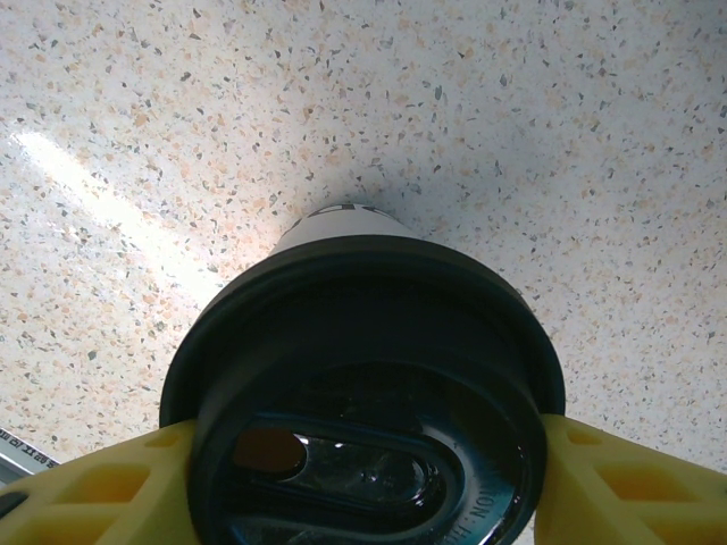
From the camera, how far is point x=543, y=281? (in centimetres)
20.9
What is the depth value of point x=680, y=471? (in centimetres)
6.8
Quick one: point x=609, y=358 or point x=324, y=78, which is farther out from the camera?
point x=609, y=358
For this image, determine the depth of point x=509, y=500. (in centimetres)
8.4
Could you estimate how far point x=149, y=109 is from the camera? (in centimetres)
16.9
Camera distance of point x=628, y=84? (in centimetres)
18.0
